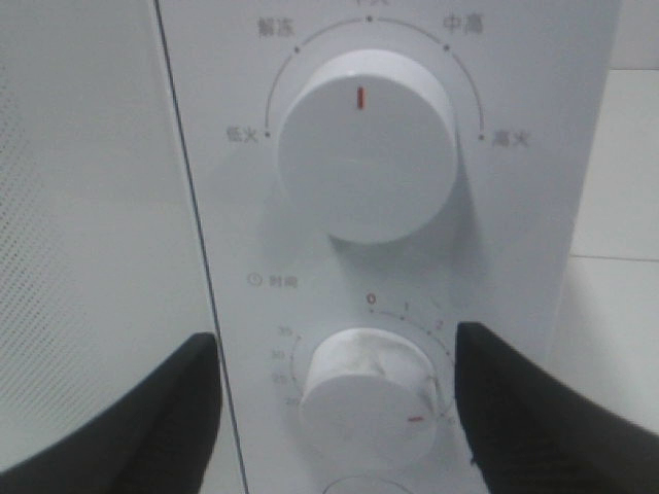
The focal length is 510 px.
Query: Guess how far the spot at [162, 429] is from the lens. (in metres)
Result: Somewhere near 0.08m.
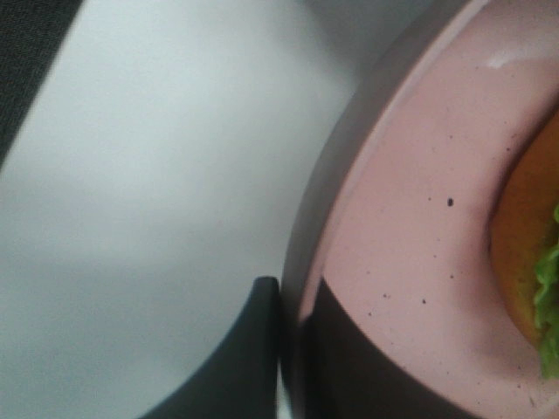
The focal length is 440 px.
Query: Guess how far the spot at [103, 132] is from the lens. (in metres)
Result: Somewhere near 0.18m.
